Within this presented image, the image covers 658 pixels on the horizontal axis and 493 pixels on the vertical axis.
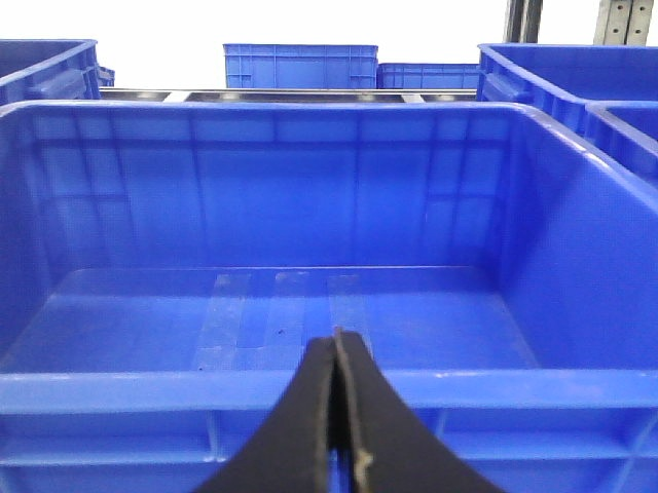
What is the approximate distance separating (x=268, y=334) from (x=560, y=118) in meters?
0.315

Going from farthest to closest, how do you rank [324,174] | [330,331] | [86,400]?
[324,174], [330,331], [86,400]

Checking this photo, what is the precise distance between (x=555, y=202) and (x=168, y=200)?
1.010ft

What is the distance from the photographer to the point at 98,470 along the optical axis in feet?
0.543

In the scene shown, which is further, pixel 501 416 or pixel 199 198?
pixel 199 198

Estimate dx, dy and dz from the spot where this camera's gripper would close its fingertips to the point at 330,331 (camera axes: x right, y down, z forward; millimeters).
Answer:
(-3, 43, 281)

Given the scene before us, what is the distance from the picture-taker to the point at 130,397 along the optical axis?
0.463ft

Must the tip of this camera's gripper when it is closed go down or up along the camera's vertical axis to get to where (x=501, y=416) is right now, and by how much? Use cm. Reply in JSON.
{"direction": "down", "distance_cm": 2.2}

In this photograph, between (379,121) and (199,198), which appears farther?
(199,198)

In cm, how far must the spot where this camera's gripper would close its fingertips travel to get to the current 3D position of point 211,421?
4.9

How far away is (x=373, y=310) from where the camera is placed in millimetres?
419

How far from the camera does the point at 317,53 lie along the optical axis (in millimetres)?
1211

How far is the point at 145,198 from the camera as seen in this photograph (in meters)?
0.434

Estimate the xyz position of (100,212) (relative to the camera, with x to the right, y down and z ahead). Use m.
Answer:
(-0.202, -0.021, 0.440)

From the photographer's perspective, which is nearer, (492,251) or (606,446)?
(606,446)

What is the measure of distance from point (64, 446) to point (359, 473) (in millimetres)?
127

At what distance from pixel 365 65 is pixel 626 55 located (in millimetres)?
655

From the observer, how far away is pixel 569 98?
443mm

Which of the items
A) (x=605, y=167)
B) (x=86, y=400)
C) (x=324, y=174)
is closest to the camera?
(x=86, y=400)

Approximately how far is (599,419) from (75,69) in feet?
2.115

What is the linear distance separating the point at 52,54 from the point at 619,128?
0.673 metres

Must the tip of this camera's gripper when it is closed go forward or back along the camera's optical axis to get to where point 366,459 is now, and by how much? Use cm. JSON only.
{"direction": "back", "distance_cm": 4.9}

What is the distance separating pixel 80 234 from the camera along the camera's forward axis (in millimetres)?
449

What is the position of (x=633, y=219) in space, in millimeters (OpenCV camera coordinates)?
(158, -9, 267)

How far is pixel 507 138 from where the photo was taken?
41.4cm

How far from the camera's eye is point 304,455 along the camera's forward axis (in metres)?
0.070

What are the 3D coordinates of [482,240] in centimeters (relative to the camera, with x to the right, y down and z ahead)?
(13.7, 0.4, 46.1)
